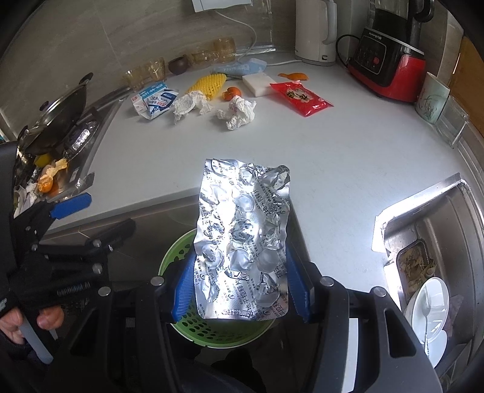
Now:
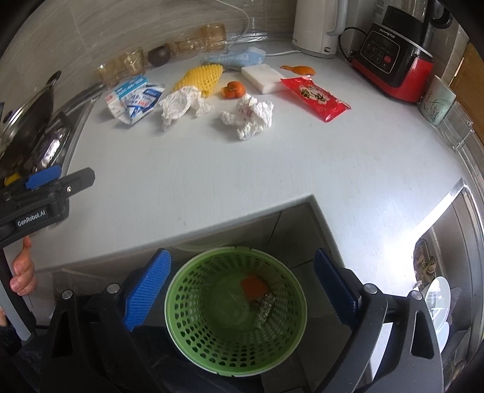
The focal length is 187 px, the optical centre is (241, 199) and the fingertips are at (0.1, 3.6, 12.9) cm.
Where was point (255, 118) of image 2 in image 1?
[239, 113]
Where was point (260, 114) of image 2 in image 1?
[242, 109]
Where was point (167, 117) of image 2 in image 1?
[177, 113]
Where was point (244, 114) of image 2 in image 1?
[233, 110]
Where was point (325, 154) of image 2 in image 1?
[297, 142]
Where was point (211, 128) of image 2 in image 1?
[210, 122]
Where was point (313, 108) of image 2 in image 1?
[296, 106]
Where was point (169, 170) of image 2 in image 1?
[174, 151]
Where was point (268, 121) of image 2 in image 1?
[249, 114]
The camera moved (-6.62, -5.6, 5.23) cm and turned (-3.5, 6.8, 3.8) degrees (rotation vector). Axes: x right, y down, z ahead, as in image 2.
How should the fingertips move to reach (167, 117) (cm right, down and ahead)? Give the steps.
In image 1: (177, 113)
Lens distortion: too large to triangulate
Depth by eye ≈ 25.4 cm
Right of the camera ≈ -11.5 cm
Down from the camera ≈ -12.8 cm
From the fingertips = (right, down, depth) − fingertips = (-11.5, -12.8, 25.4) − (0.1, 3.6, 12.9) = (-11.6, -16.4, 12.5) cm
Between the fingers? no
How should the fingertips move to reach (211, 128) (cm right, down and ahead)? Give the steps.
In image 1: (210, 122)
Lens distortion: too large to triangulate
Depth by eye ≈ 26.9 cm
Right of the camera ≈ -4.5 cm
Down from the camera ≈ -10.8 cm
From the fingertips = (right, down, depth) − fingertips = (-4.5, -10.8, 26.9) − (0.1, 3.6, 12.9) = (-4.6, -14.4, 14.0) cm
Between the fingers? no
